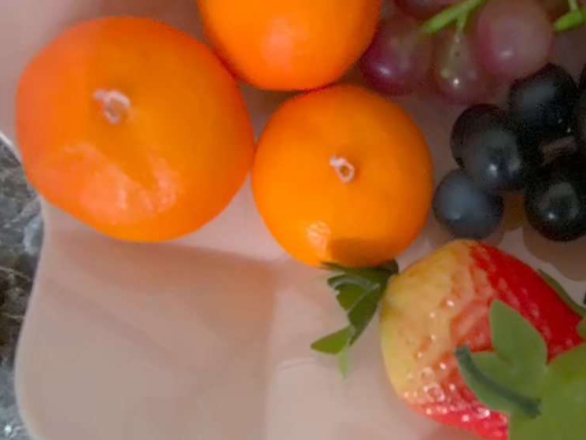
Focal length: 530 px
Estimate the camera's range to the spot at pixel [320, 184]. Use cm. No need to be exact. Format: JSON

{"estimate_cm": 12}

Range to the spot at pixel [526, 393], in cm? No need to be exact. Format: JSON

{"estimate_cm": 10}

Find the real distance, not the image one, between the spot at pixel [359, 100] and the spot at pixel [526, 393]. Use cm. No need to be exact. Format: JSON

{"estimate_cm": 7}

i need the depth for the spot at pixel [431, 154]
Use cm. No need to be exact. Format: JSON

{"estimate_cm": 14}

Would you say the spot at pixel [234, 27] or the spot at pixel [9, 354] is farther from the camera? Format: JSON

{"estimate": "spot at pixel [9, 354]"}

